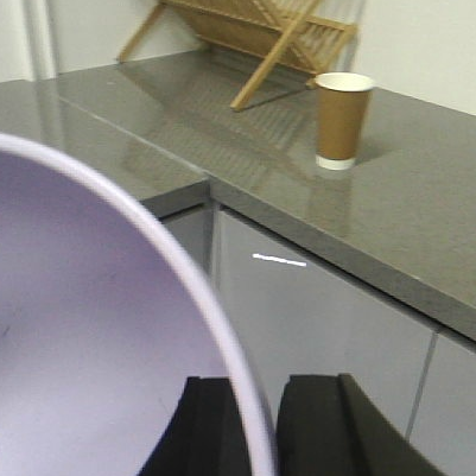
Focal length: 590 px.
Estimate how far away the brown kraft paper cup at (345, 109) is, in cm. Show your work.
Actual size ≈ 14.9 cm
Edge pixels: (345, 73), (345, 167)
Apparent size = 167 - 73 = 94 px
Distance from the camera = focal length × actual size / apparent size = 590 × 14.9 / 94 = 93.5 cm
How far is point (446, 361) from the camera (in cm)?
71.7
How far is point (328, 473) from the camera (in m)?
0.09
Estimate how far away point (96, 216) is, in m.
0.13
